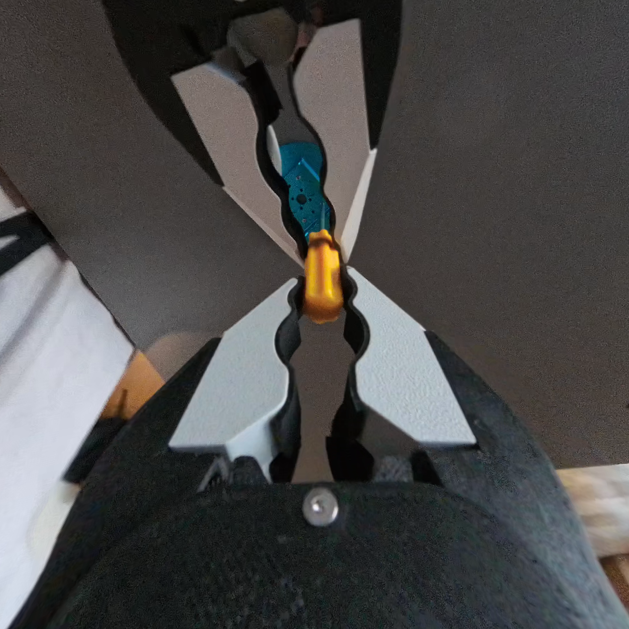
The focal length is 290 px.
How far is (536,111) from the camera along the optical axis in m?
0.195

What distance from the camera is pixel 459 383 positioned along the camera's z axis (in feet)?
0.254

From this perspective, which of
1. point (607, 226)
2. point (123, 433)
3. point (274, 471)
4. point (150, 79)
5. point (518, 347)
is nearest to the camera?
point (123, 433)

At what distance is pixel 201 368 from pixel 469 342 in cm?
31.7

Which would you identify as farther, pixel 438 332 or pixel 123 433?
pixel 438 332

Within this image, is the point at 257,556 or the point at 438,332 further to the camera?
the point at 438,332

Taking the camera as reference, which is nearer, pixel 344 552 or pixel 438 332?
pixel 344 552

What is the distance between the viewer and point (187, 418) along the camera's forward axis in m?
0.072

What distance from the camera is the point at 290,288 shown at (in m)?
0.120

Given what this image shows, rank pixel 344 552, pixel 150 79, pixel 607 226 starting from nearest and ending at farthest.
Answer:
pixel 344 552, pixel 150 79, pixel 607 226

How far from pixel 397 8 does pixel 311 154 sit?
0.431 feet

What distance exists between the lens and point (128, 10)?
0.293 feet

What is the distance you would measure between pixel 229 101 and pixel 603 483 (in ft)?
14.254

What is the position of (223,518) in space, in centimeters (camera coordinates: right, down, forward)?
(-1.5, 3.4, 5.1)

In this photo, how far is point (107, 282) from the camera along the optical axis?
28.9 cm

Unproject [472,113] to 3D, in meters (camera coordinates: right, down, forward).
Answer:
(0.112, -0.143, 0.198)

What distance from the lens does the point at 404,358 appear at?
0.085 meters

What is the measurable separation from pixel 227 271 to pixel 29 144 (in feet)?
0.538

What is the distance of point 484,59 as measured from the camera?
179 mm

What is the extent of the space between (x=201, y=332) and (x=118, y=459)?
273 millimetres

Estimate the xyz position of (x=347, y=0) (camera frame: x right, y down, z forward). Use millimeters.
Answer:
(10, -96, 85)

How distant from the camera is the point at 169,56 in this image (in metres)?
0.097

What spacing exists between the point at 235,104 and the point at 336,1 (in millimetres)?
45
